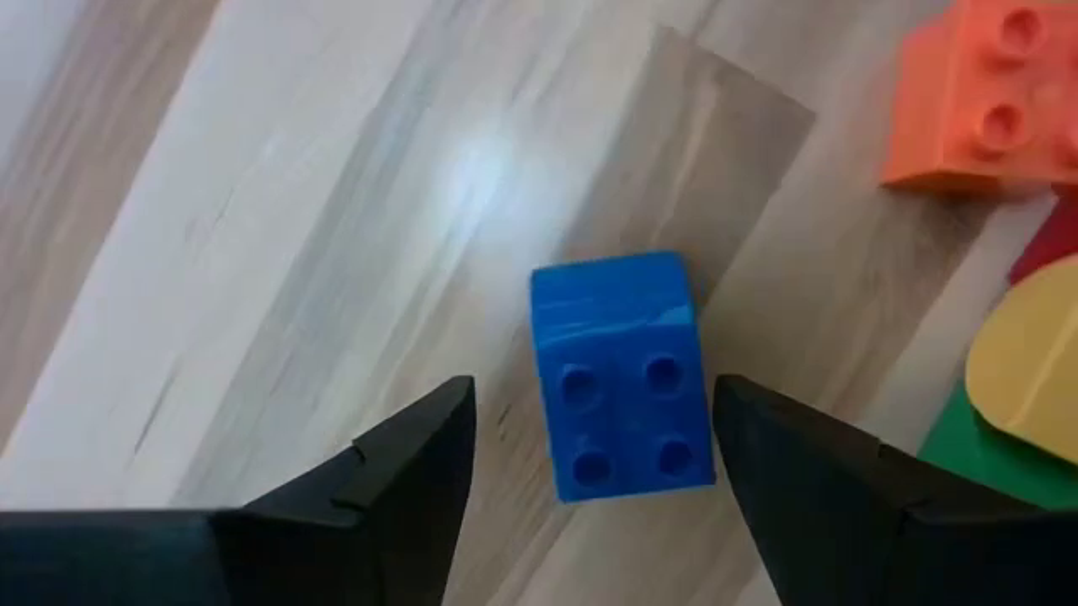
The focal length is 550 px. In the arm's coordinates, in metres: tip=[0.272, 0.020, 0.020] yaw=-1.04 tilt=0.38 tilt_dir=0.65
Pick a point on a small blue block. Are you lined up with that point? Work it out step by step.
Small blue block: pixel (612, 303)
Spot straight below the gripper: (594, 402)
Offset right in the picture ≈ 0.004 m
Offset up in the picture ≈ 0.020 m
Picture right, in the arm's axes = (cos(yaw), sin(yaw)) = (cos(-1.04), sin(-1.04)) = (0.506, -0.862)
Picture up, in the arm's axes = (-sin(yaw), cos(yaw)) = (0.862, 0.506)
Move = offset right × picture right + offset up × picture up = 0.004 × (0.506, -0.862) + 0.020 × (0.862, 0.506) = (0.019, 0.007) m
Goal = tip + move = (0.272, 0.020) + (0.019, 0.007) = (0.291, 0.027) m
Length of the move = √(0.019² + 0.007²) = 0.02025 m
Lined up (within 0.02 m)? 0.02025 ≥ 0.02, so no
